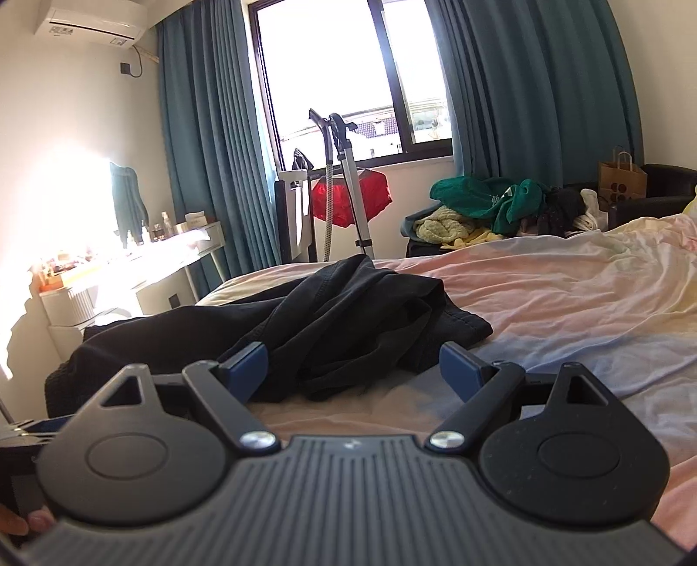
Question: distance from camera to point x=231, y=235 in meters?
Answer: 2.02 m

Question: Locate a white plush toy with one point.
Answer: not in frame

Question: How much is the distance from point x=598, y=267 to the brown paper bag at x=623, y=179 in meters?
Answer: 1.21 m

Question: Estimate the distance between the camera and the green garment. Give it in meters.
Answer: 1.52 m

